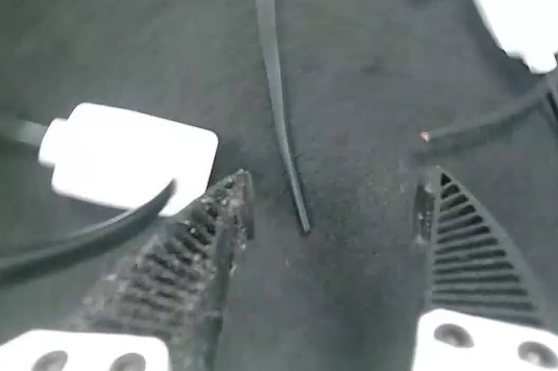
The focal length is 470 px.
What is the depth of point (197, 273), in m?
0.092
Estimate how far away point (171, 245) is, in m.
0.098
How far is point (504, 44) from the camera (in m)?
0.206
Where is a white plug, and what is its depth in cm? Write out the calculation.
Pixel: (114, 156)
Endpoints: (43, 140), (208, 179)
Span in the image = √((208 - 43)² + (179 - 140)²) = 170 px
True span ≈ 6.2 cm
Depth = focal length × true span / span in the image = 470 × 6.2 / 170 = 17.1 cm
